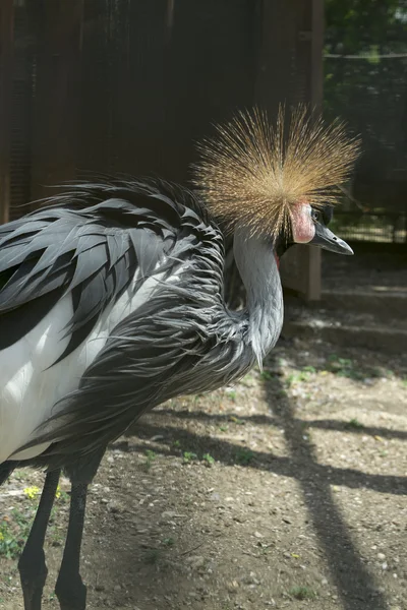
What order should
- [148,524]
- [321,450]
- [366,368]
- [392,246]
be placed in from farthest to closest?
[392,246], [366,368], [321,450], [148,524]

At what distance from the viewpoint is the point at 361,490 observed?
245 cm

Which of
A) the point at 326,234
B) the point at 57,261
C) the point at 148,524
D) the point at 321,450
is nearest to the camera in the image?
the point at 57,261

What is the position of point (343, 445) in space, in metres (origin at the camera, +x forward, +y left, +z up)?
(2.75, -0.50, -0.51)

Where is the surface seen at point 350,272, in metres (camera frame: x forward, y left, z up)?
(4.56, -0.87, 0.19)

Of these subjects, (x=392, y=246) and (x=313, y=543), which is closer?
(x=313, y=543)

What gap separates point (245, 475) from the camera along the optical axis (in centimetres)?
247

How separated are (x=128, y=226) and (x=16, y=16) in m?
1.17

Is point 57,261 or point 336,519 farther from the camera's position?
point 336,519

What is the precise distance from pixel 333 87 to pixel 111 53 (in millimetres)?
1489

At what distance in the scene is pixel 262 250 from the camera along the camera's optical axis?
1.76 meters

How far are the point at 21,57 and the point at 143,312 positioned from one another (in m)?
1.29

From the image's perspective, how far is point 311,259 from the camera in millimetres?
3303

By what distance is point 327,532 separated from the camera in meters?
2.16

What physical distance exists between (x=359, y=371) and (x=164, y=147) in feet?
4.85

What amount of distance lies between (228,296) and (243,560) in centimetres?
134

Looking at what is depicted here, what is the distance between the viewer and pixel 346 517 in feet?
7.41

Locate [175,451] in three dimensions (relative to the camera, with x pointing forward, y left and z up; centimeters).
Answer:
(255, 9, -49)

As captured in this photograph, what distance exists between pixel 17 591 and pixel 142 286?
82 centimetres

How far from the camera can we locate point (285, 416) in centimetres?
293

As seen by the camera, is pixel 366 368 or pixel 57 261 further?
pixel 366 368

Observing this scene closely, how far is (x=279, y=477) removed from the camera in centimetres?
248

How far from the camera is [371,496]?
7.90 ft
